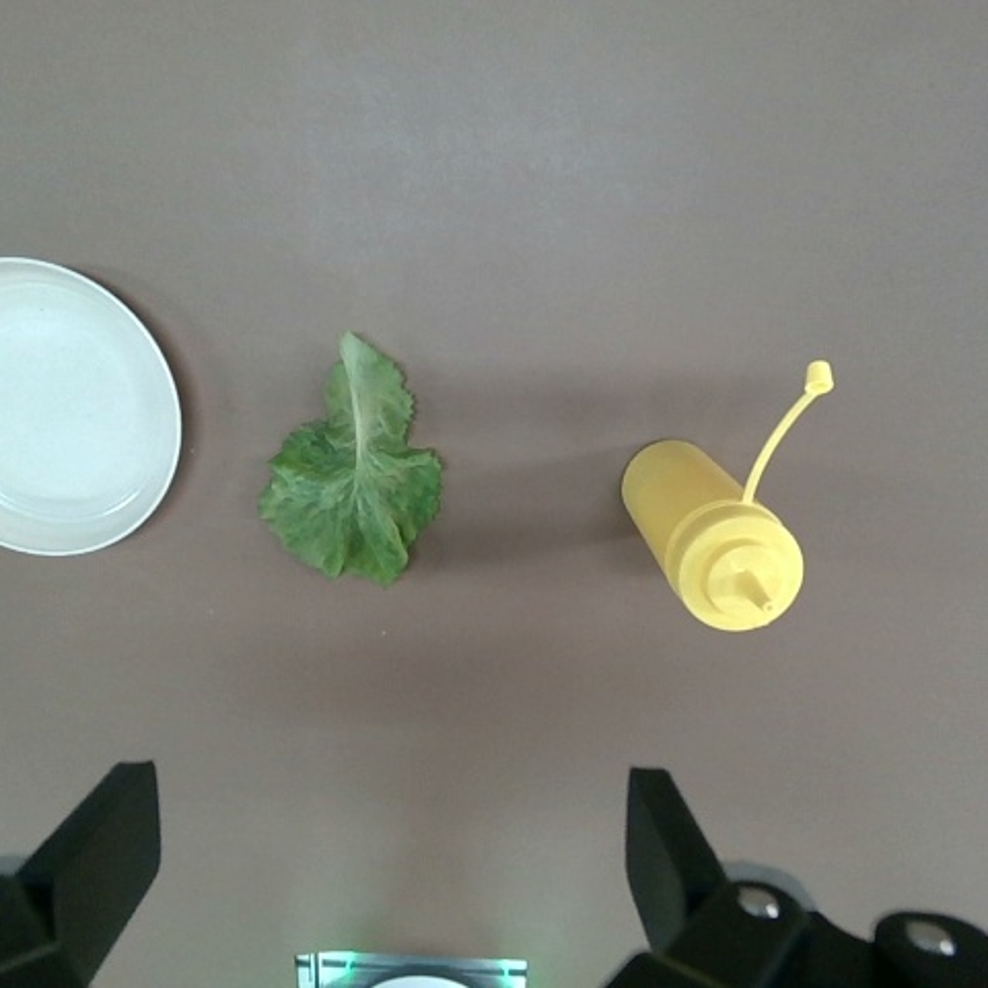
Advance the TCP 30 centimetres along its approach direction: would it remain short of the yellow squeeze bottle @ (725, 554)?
no
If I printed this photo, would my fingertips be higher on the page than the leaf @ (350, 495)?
no
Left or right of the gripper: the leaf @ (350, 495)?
left
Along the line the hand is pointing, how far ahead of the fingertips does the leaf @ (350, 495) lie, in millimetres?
380 millimetres
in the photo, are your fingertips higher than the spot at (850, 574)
no
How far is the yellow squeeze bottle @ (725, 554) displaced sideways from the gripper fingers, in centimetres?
11.8 centimetres to the right
